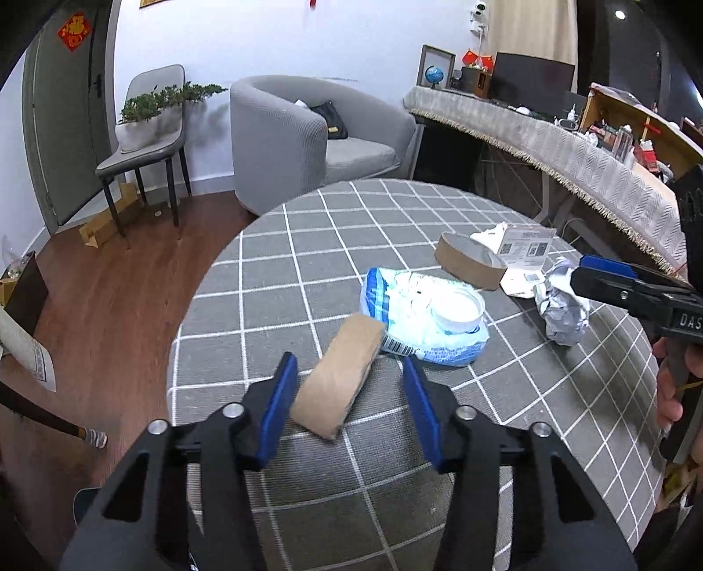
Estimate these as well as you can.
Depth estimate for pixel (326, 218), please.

9.5 inches from the camera.

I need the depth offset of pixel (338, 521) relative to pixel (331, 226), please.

I'd say -6.0 inches.

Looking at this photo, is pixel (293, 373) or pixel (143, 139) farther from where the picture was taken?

It's pixel (143, 139).

